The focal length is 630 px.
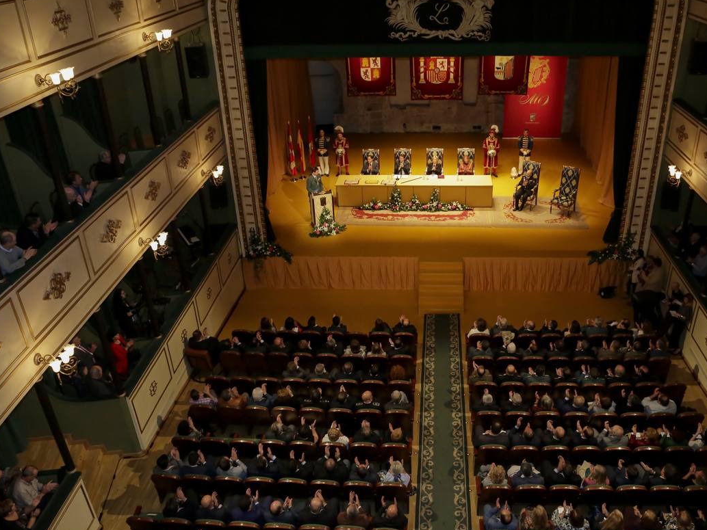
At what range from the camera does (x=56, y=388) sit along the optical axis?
9.56m

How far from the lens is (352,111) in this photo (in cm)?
2121

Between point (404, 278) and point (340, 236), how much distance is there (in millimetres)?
1866

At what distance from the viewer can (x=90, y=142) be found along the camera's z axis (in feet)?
32.5

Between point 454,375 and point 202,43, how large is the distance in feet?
26.1

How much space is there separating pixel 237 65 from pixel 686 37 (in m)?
8.60

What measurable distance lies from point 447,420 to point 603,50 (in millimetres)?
7514

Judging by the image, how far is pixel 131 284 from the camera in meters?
11.8

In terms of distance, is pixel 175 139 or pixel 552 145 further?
pixel 552 145

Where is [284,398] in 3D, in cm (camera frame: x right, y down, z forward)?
(-107, 209, 1000)

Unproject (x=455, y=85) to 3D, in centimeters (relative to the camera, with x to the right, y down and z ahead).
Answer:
(327, -577, 2003)

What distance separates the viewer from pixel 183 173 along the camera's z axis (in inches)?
449

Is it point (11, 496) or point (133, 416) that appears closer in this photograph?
point (11, 496)

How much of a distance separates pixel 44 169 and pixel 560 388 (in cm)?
843

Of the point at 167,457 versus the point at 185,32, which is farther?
the point at 185,32

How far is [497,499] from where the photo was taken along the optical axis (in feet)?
26.1

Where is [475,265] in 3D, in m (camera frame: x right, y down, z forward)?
(2.61, 0.01, 13.40)

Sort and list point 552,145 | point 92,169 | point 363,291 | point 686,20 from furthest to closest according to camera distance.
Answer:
1. point 552,145
2. point 363,291
3. point 686,20
4. point 92,169

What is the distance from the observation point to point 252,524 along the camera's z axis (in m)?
7.75

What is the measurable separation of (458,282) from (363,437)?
5.13 m

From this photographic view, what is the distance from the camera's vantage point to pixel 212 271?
41.2 ft

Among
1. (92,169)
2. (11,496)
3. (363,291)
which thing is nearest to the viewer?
(11,496)

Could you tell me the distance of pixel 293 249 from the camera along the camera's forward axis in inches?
560
